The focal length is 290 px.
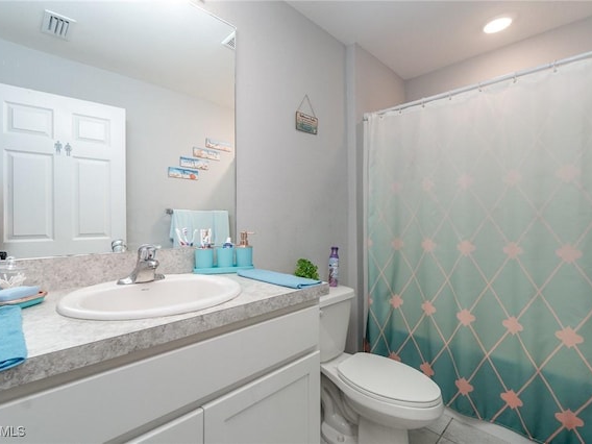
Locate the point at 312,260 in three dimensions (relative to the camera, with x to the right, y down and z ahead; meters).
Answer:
(0.09, 0.23, 1.77)

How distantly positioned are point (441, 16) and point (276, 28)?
1.00 meters

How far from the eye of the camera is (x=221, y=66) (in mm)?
1353

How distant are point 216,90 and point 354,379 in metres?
1.44

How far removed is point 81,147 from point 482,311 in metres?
1.94

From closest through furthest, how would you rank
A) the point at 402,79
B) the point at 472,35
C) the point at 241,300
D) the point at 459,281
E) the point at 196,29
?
the point at 241,300 < the point at 196,29 < the point at 459,281 < the point at 472,35 < the point at 402,79

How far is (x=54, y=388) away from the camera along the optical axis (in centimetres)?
49

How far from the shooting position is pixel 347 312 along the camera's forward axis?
1575mm

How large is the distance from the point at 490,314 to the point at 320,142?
1.33 m

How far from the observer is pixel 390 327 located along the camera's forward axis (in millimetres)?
1881

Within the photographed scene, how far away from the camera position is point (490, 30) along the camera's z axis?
1.90m

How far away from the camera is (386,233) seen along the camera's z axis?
1.89m

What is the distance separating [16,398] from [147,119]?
0.96 metres

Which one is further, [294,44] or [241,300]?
[294,44]

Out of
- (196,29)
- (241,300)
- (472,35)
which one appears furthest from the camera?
(472,35)

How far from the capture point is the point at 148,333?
1.92ft

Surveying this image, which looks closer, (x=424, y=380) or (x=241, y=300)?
(x=241, y=300)

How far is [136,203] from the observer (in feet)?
3.56

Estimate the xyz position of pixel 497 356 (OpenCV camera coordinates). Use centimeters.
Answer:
(102, 69, 151)

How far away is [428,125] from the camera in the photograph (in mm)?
1743

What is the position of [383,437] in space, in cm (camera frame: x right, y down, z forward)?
(37, 93, 127)

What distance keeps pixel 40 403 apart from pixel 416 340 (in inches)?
70.2

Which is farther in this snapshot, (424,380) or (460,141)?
(460,141)
